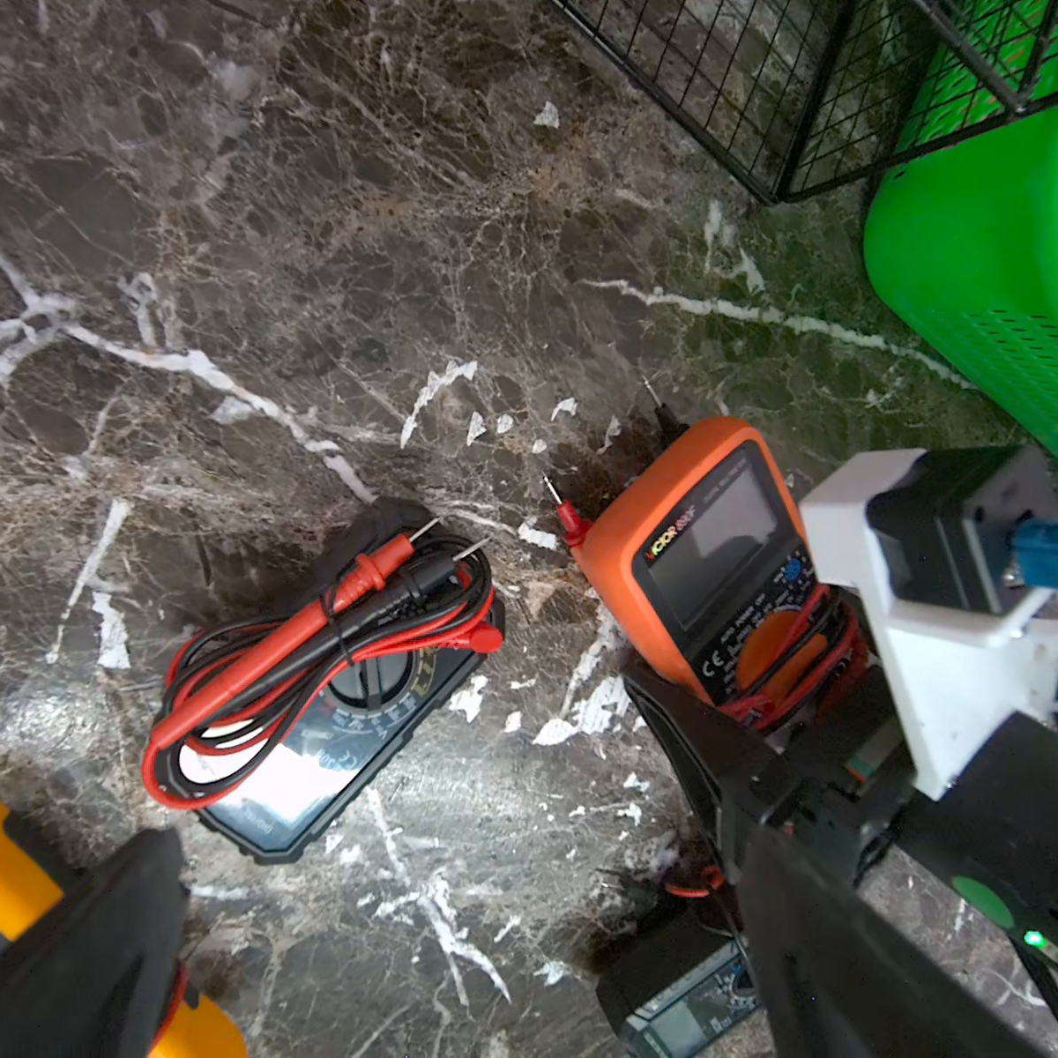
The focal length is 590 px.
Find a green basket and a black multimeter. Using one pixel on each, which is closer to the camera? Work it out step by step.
Green basket: at (1007, 301), depth ≈ 22.8 cm
Black multimeter: at (319, 676), depth ≈ 17.8 cm
Depths: 17.8 < 22.8
Closer to the camera: black multimeter
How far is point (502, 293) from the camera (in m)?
0.23
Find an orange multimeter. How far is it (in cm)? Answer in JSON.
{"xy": [707, 566], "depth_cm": 22.3}
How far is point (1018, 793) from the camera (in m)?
0.17
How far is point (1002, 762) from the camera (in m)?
0.18
